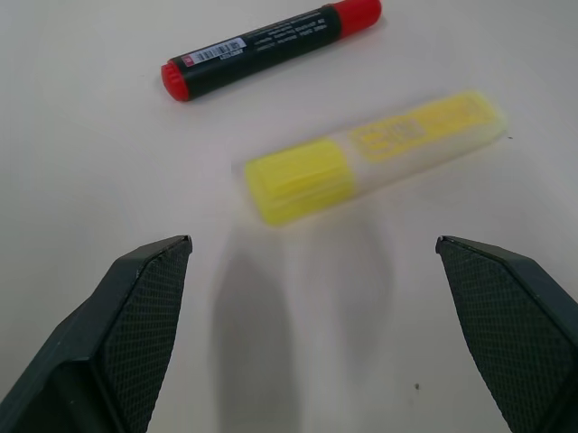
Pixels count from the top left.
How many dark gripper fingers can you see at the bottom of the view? There are two dark gripper fingers.
Give me the direct distance from the red marker at column 270, row 45 to the highlighter at column 369, row 153. Round it. 0.07 m
What's the distance from my viewpoint to the red marker at column 270, row 45? Round it. 0.16 m
Of the two, pixel column 312, row 420 and pixel column 348, row 231, which is closest to the camera? Pixel column 312, row 420
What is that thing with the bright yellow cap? It looks like a yellow highlighter.
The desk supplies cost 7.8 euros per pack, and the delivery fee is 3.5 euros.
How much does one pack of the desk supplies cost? One pack costs 7.8 euros.
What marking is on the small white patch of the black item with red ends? There is a barcode on the white patch.
